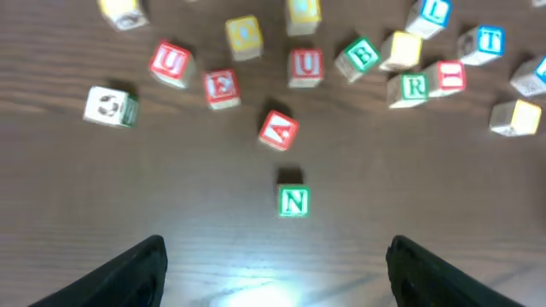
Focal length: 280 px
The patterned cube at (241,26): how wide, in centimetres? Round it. 3 centimeters
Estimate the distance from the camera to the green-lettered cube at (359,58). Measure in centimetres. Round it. 28 centimeters
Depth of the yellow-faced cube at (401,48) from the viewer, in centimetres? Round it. 29 centimeters
